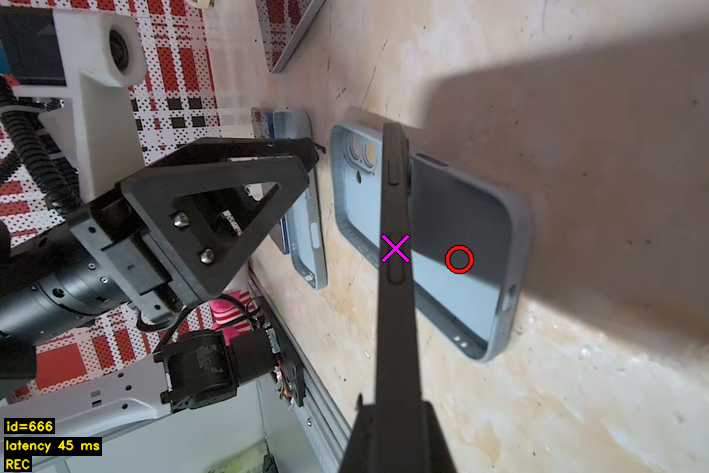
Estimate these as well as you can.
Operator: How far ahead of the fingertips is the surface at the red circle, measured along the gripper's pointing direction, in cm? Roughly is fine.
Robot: About 7 cm.
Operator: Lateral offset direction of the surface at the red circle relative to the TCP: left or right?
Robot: I'd say right.
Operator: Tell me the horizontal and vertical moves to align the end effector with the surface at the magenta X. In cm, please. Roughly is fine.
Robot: 0 cm to the right and 4 cm up.
